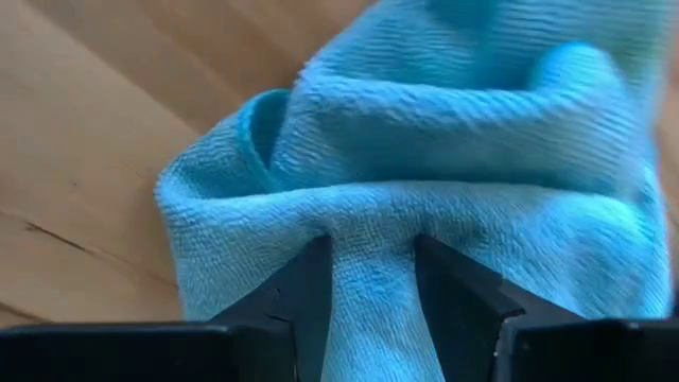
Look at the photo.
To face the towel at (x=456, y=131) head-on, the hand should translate 2 cm right and 4 cm up.
